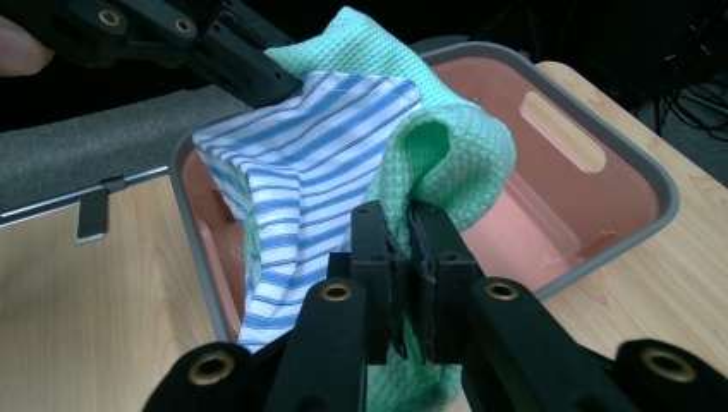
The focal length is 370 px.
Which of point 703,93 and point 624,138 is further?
point 703,93

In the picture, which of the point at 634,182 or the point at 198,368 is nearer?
the point at 198,368

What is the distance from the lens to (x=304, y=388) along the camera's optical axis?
0.164ft

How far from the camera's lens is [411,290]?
3.50 inches

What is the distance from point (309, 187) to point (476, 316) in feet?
0.322

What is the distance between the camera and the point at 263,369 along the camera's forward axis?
60 mm

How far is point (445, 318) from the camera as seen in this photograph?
76 millimetres

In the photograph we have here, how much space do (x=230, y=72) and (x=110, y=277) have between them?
8.60 inches

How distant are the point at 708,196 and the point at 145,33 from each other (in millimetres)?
437

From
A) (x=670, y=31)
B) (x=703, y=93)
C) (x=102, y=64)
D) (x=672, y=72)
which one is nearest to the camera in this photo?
(x=102, y=64)

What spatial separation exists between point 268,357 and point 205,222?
0.200 metres

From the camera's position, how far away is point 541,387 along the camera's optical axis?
0.049m

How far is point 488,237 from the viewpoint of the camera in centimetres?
29.7

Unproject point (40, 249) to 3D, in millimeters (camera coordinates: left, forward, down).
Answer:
(251, 288, 34)

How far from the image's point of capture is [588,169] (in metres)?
0.271

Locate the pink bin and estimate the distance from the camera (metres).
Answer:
[600, 206], 0.269 metres

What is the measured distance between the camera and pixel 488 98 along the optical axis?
1.082ft

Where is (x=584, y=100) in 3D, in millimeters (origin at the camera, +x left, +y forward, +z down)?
(-242, 406, -115)
